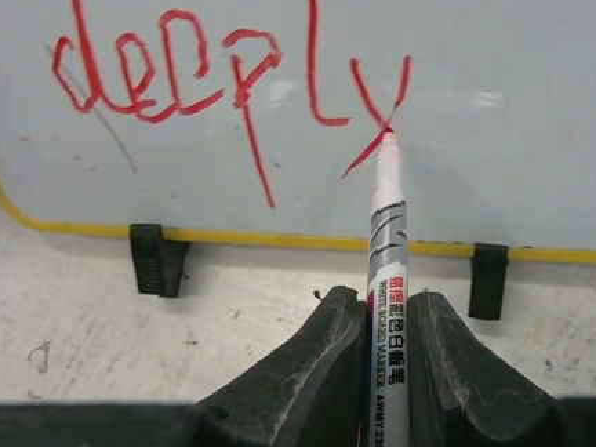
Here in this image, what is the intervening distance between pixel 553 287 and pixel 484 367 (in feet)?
0.56

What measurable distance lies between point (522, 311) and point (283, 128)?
0.12 m

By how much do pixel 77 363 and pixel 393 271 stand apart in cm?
19.3

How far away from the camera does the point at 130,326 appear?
286 mm

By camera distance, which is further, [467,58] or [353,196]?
[353,196]

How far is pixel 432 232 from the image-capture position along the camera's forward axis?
230mm

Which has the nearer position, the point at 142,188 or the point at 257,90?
the point at 257,90

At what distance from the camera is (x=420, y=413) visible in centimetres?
9.1

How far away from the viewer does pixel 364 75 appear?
8.14 inches

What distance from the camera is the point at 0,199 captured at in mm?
288

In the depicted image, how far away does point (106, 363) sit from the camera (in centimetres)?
28.2

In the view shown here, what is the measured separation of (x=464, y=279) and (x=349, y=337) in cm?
15.6

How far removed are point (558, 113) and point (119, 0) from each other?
157 mm

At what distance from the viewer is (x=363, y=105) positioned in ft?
0.70

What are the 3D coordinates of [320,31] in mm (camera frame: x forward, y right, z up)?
(204, 8, 65)

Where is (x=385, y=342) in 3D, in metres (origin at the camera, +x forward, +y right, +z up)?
(0.123, 0.018, -0.025)

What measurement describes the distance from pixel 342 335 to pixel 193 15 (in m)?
0.15

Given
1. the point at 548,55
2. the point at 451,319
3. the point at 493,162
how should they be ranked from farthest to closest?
the point at 493,162, the point at 548,55, the point at 451,319

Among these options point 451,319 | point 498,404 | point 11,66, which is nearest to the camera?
point 498,404

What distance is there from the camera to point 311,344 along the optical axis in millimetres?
102

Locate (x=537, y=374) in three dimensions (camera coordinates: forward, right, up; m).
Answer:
(0.228, 0.096, -0.061)

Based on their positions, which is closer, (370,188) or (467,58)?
(467,58)

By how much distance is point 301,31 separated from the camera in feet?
0.68
